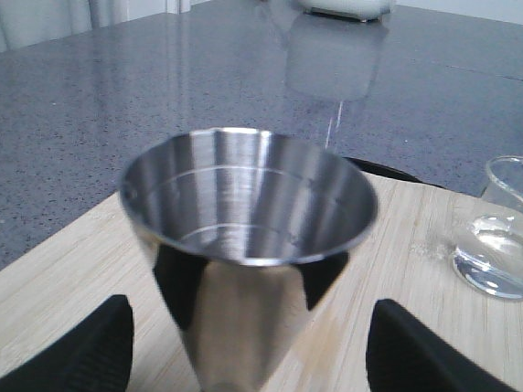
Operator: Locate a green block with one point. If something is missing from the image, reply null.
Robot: null
Operator: How far should you strafe to line up with the jigger at (244, 210)? [millimeters]
If something is missing from the image, reply null.
Robot: left: 2
